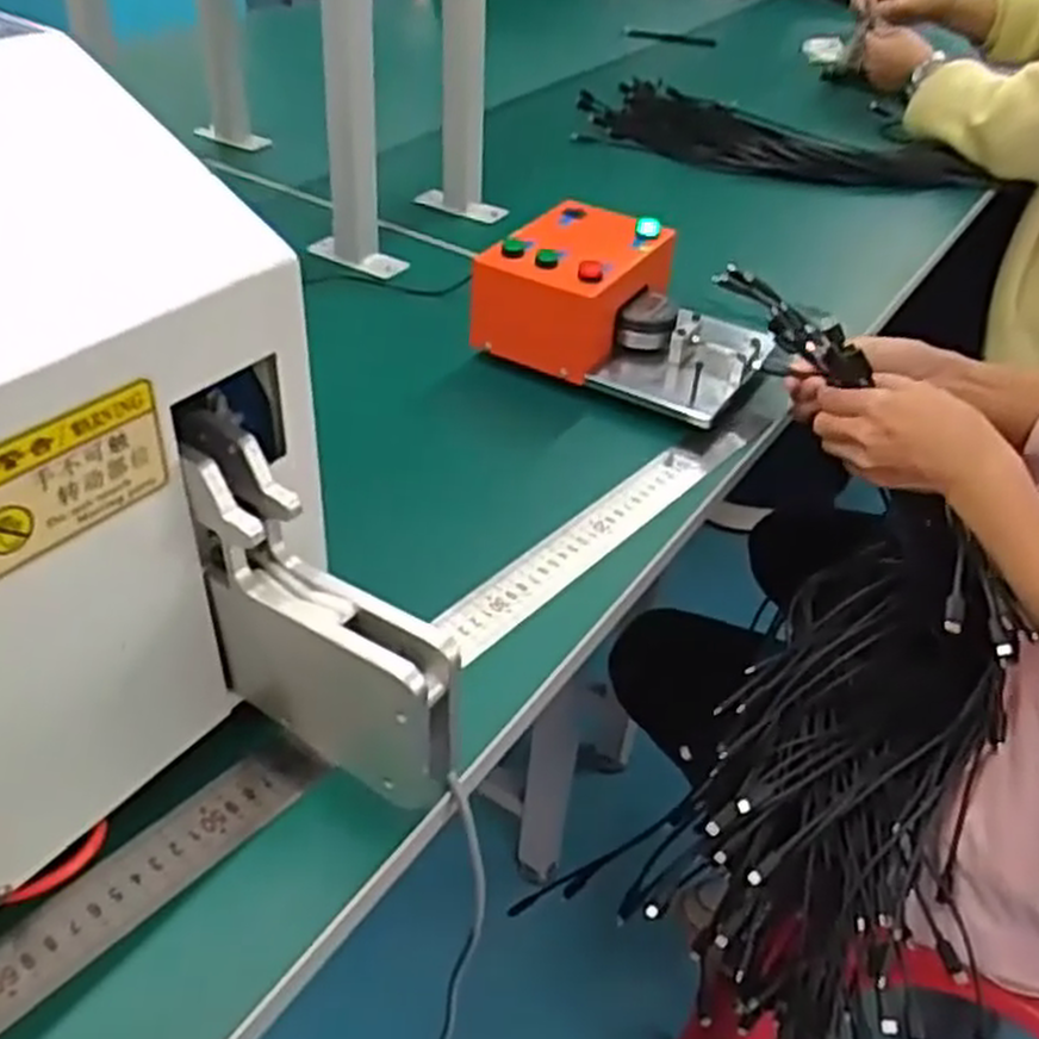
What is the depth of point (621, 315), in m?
0.719
